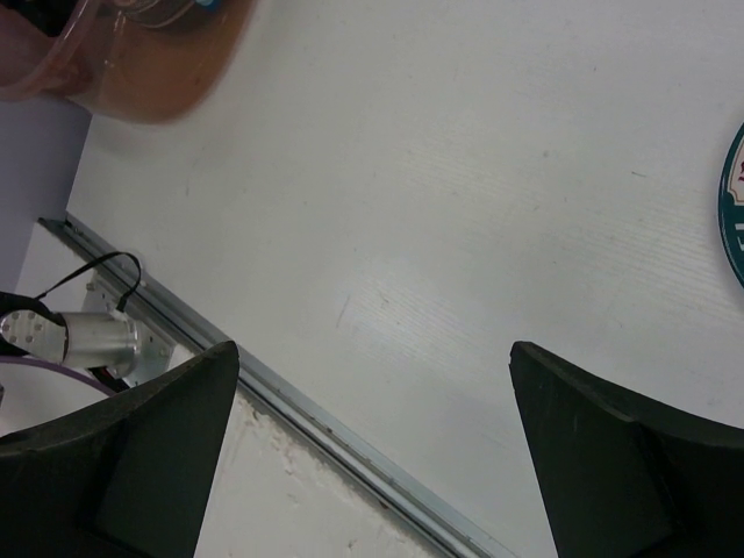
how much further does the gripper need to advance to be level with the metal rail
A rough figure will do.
36 millimetres
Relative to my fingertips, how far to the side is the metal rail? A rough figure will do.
Right: 20 millimetres
